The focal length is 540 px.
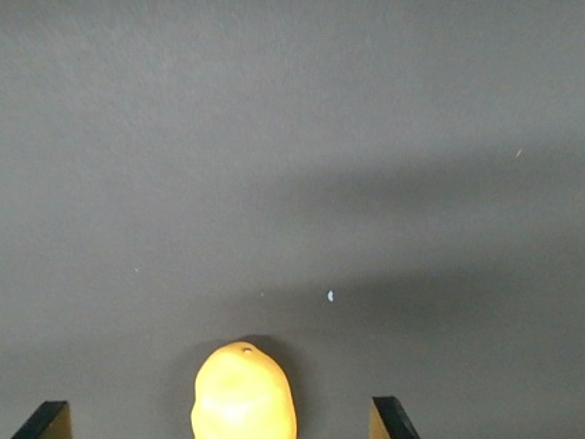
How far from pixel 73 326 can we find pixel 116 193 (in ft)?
0.325

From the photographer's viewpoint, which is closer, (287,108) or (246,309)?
(287,108)

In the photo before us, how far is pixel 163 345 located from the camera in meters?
0.360

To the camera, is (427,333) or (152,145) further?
(427,333)

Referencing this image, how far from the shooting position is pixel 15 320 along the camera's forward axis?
14.01 inches

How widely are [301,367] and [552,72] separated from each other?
9.46 inches

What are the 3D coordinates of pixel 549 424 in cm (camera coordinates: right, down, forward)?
(17.4, 13.9, 36.9)

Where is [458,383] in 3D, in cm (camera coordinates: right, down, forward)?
(11.1, 11.0, 36.3)

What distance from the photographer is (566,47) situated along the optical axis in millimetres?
321

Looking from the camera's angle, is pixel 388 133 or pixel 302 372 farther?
pixel 302 372

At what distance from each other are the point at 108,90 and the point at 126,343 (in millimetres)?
168

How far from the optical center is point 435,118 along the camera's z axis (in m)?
0.329

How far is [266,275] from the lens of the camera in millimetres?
349

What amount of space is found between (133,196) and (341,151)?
135 mm

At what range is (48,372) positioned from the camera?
14.32 inches

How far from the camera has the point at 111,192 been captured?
33.8cm

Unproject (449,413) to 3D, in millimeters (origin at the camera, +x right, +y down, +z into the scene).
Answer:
(106, 133, 368)

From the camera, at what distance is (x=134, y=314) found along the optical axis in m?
0.355

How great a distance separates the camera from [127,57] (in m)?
0.322

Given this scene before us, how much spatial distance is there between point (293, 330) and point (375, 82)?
0.548 ft

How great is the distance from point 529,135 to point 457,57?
6.4 centimetres
